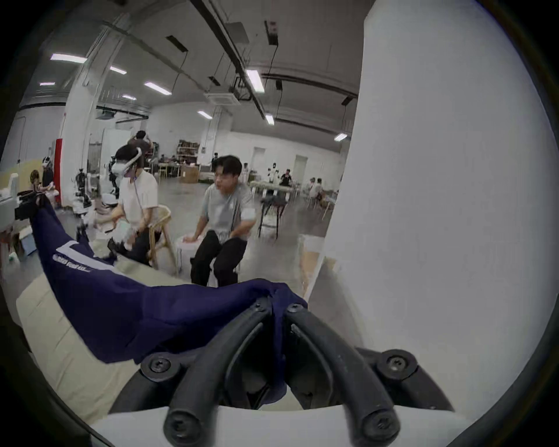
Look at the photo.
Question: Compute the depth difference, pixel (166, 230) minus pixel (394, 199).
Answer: About 79.5cm.

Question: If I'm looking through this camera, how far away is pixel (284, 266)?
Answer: About 232.2cm.

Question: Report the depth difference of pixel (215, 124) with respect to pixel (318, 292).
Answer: About 594.9cm.

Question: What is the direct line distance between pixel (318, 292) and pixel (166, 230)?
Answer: About 135.8cm.

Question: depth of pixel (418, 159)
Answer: About 37.1cm.

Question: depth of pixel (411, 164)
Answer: About 40.7cm.

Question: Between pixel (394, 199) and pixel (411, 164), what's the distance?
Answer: About 14.1cm.

